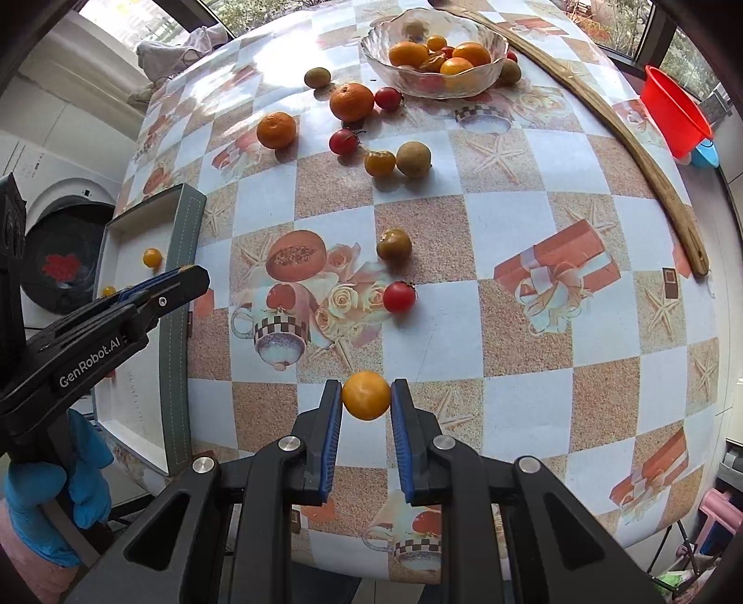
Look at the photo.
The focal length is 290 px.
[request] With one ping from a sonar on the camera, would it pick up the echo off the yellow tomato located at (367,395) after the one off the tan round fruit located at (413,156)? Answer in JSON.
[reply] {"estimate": "no"}
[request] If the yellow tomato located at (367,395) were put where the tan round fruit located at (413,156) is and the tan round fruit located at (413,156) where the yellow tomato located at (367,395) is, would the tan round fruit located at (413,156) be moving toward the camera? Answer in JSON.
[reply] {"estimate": "yes"}
